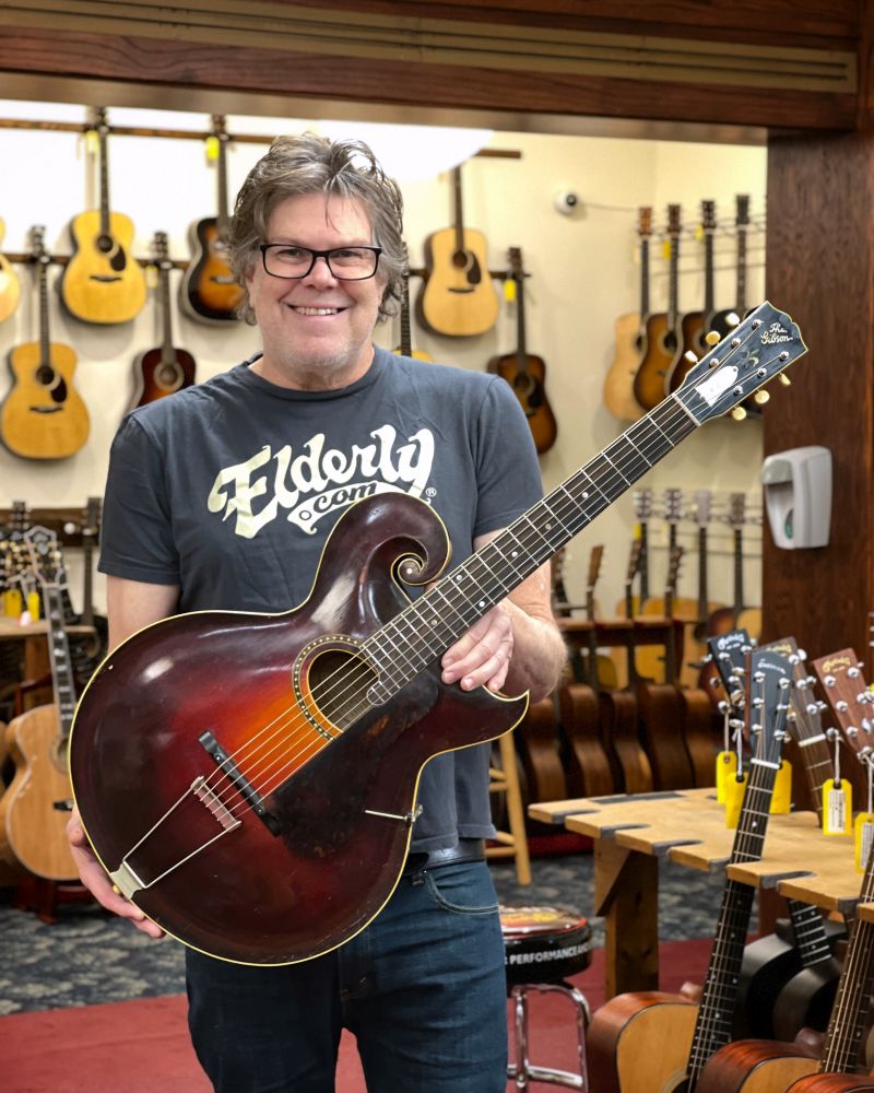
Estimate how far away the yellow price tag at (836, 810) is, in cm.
329.7
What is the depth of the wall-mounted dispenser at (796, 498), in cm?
406.2
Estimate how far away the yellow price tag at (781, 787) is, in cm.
355.3
